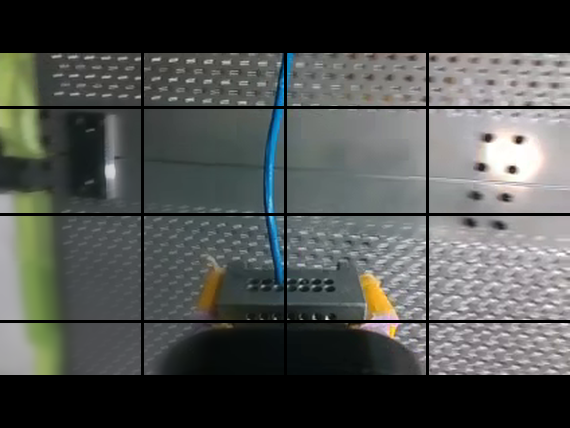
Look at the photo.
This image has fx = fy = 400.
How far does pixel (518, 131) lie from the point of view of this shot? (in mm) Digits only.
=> 410
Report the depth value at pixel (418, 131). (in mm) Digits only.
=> 424
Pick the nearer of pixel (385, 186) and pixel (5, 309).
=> pixel (385, 186)
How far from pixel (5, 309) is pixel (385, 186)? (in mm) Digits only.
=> 529
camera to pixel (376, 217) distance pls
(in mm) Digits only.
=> 452
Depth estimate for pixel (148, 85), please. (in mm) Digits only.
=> 452
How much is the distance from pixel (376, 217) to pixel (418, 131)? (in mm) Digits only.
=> 101
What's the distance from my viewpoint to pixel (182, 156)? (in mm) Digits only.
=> 467
